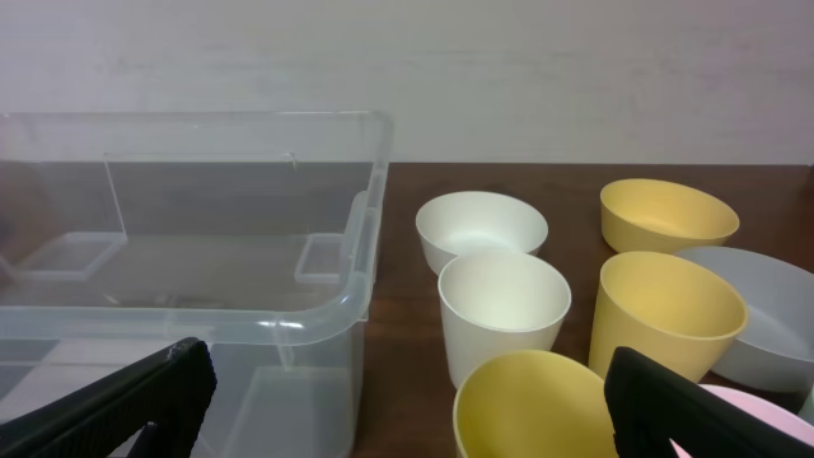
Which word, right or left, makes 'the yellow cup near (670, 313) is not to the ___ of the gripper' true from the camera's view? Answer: left
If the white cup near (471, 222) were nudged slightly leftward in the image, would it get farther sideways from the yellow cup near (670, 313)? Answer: yes
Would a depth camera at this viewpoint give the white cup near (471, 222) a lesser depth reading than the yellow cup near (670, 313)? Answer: no
